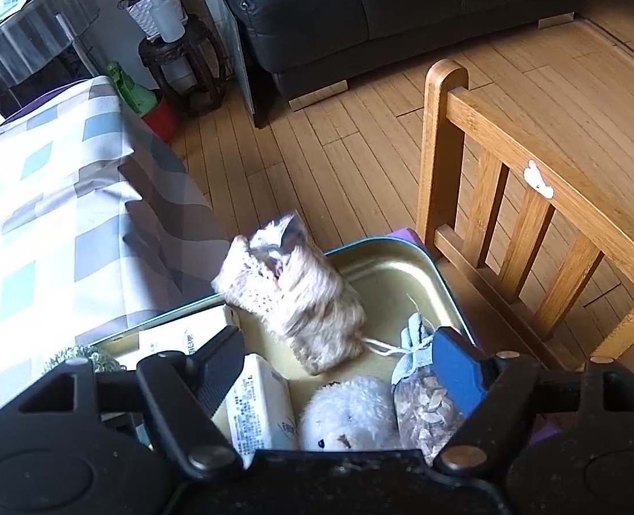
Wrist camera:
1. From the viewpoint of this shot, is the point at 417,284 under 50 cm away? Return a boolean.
True
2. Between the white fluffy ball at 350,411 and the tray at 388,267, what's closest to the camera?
The white fluffy ball.
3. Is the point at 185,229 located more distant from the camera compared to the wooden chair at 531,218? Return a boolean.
True
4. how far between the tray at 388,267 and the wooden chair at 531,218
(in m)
0.108 m.
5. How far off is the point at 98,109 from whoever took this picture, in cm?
57.1 cm.
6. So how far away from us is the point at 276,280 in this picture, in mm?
262 mm.
